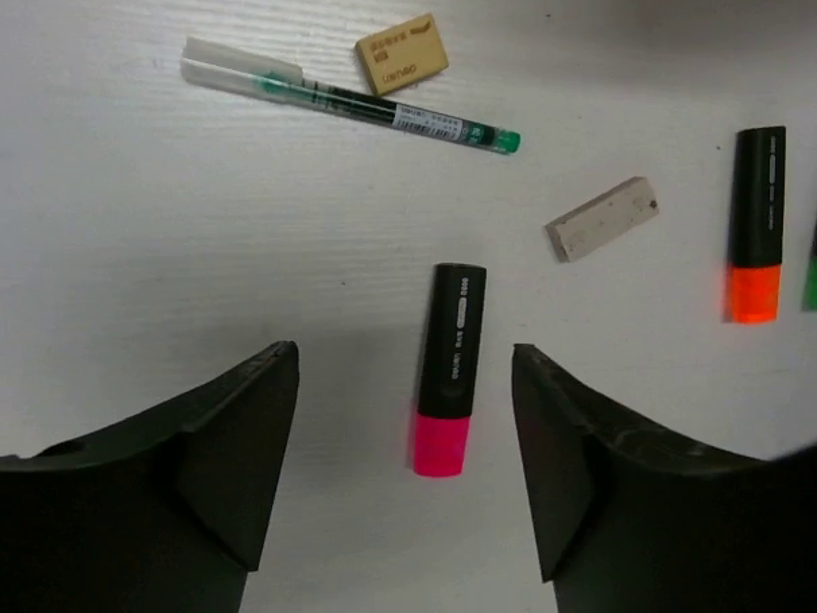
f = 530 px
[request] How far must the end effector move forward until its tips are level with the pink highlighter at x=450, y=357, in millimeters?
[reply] 53 millimeters
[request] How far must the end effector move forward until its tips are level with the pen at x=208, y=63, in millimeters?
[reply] 118 millimeters
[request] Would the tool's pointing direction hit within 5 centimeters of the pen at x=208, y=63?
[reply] no
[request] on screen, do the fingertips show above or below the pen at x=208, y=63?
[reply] below
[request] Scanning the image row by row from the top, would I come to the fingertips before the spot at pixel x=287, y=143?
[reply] no
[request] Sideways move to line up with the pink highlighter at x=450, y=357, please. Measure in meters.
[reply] 0.019 meters right
